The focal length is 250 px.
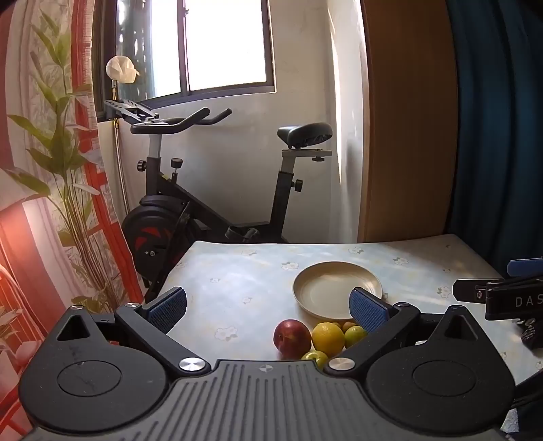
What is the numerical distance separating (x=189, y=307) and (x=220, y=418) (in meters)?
0.523

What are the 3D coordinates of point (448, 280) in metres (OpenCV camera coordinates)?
(0.451, 0.126, 0.505)

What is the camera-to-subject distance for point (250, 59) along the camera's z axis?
1153mm

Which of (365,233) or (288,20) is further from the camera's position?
(288,20)

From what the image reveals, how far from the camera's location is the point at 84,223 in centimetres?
65.5

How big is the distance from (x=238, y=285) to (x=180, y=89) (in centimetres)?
121.2

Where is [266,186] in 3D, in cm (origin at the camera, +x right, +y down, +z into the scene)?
(-0.4, -22.5, 131.4)

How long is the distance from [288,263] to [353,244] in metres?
0.211

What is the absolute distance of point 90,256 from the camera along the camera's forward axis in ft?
2.213

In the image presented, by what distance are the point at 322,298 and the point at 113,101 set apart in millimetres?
1103

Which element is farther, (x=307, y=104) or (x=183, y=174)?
(x=183, y=174)

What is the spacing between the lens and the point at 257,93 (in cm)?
110.7

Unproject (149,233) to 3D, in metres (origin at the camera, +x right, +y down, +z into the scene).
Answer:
(-0.564, 0.019, 1.131)

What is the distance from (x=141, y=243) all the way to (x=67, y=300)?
0.623 m

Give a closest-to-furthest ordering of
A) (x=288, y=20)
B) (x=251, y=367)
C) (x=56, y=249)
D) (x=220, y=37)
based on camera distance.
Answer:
1. (x=251, y=367)
2. (x=56, y=249)
3. (x=288, y=20)
4. (x=220, y=37)

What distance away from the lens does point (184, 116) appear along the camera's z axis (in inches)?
46.10

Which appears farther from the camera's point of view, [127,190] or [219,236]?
[127,190]

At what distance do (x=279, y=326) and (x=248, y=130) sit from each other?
103.7 cm

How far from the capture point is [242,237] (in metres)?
0.897

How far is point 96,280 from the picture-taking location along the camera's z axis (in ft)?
2.280

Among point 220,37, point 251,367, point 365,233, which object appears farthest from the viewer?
point 220,37

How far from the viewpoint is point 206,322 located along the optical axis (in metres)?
0.480

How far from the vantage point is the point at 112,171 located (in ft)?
3.914
